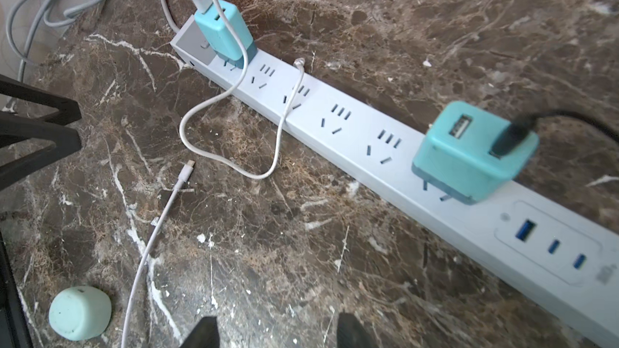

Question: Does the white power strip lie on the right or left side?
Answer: right

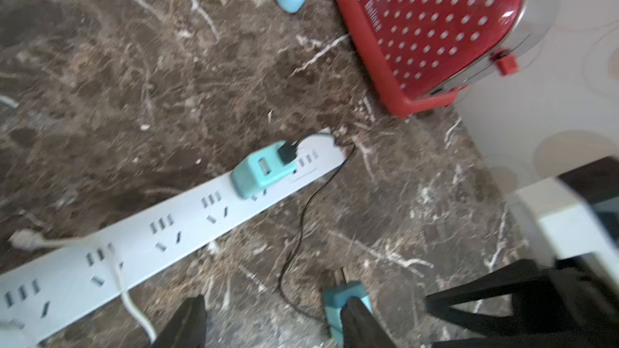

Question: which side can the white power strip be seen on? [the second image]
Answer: left

